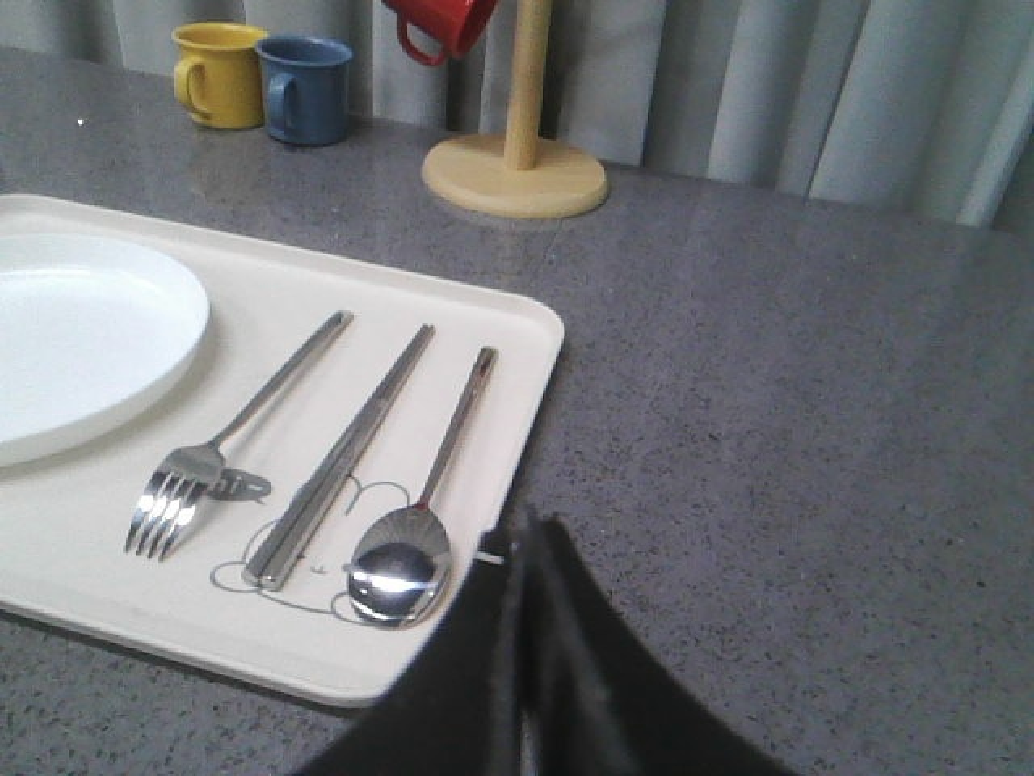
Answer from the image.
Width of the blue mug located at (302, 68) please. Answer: 66 mm
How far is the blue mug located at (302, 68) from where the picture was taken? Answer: 616 mm
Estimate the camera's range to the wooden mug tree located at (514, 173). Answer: 621 mm
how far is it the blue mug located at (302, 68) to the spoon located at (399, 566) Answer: 456 mm
